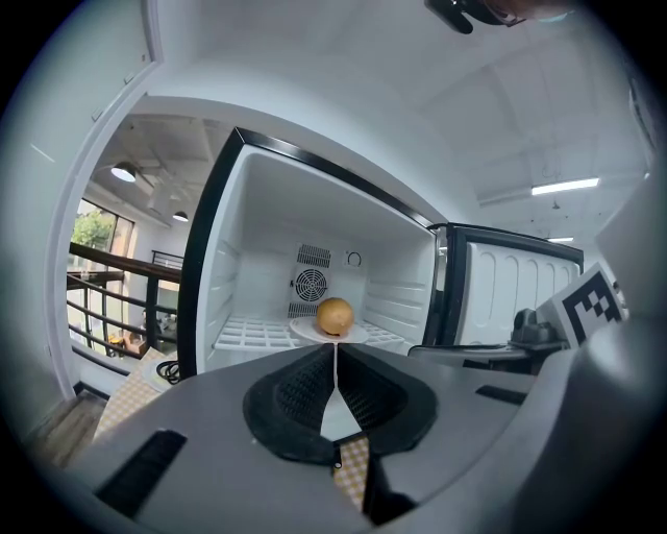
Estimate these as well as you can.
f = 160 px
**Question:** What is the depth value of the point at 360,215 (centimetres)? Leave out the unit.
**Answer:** 27.1

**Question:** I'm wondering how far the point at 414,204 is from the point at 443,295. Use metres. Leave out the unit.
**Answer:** 1.750

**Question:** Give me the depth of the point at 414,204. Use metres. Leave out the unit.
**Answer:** 1.666

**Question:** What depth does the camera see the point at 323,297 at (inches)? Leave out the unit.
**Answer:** 16.2

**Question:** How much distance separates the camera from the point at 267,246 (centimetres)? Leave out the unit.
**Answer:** 34.8

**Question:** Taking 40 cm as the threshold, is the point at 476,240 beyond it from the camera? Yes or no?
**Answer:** No.

